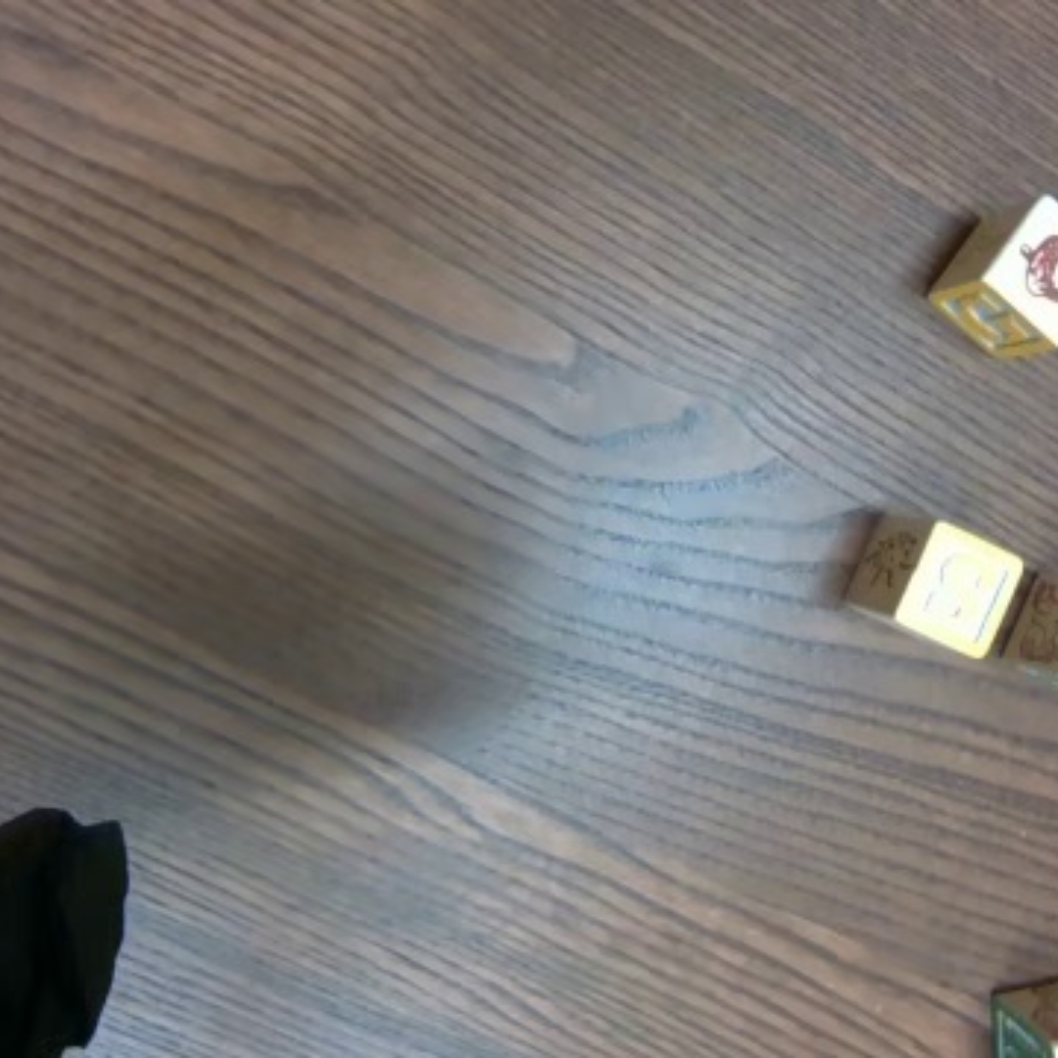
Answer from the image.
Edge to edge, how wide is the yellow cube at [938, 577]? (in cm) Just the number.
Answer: 4.1
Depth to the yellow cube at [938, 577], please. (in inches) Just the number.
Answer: 10.3
